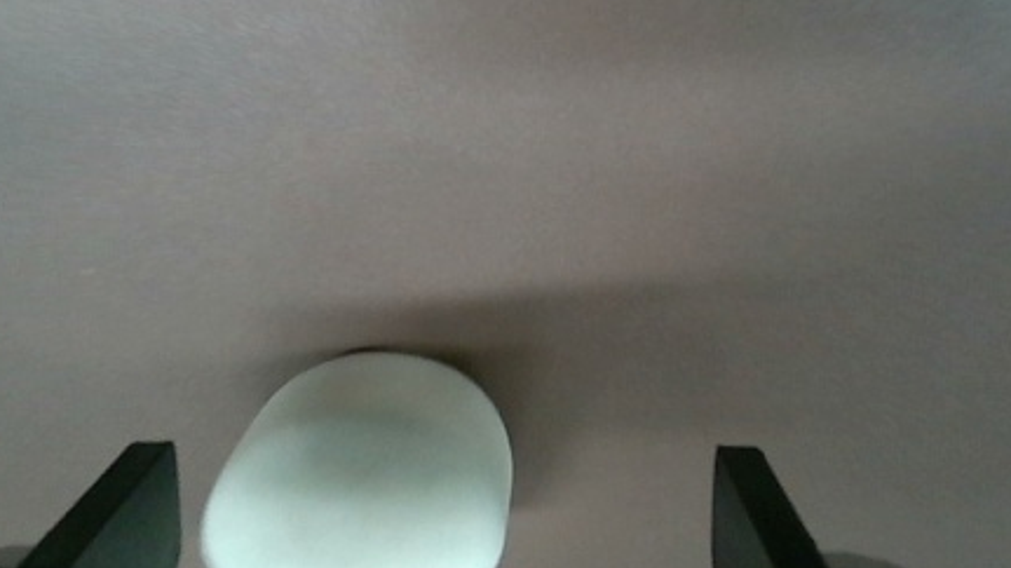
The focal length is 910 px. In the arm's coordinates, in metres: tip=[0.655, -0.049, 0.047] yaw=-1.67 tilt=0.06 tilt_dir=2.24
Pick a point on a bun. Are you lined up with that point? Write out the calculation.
Bun: pixel (360, 484)
Going straight down, the gripper lands at: (454, 457)
Error right in the image ≈ -0.018 m
Error up in the image ≈ -0.002 m
Image right, in the arm's axes = (cos(yaw), sin(yaw)) = (cos(-1.67), sin(-1.67)) = (-0.099, -0.995)
Image up, in the arm's axes = (-sin(yaw), cos(yaw)) = (0.995, -0.099)
Move = error right * image right + error up * image up = -0.018 * (-0.099, -0.995) + (-0.002) * (0.995, -0.099) = (0.000, 0.018) m
Target = tip + move = (0.655, -0.049) + (0.000, 0.018) = (0.655, -0.031) m
Distance to move = sqrt(0.000^2 + 0.018^2) = 0.018 m
Lined up (within 0.02 m)? 0.018 < 0.02, so yes
